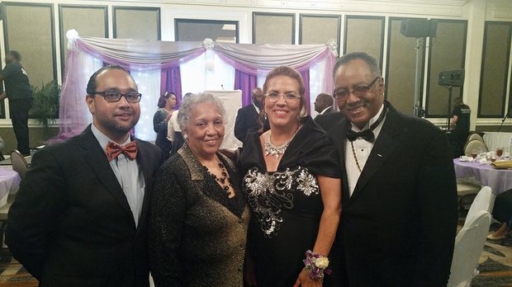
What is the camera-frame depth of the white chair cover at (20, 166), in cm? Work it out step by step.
Opposite edges: (12, 150), (24, 176)
True size across the view ≈ 27.8 cm
Apparent size = √((24 − 12)² + (176 − 150)²) = 29 px
Focal length ≈ 340 px
Distance = focal length × true size / apparent size = 340 × 27.8 / 29 = 325.9 cm
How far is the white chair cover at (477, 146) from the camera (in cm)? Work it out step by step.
Opposite edges: (464, 152), (487, 147)
True size across the view ≈ 36.5 cm
Apparent size = √((487 − 464)² + (152 − 147)²) = 24 px
Distance = focal length × true size / apparent size = 340 × 36.5 / 24 = 517.1 cm
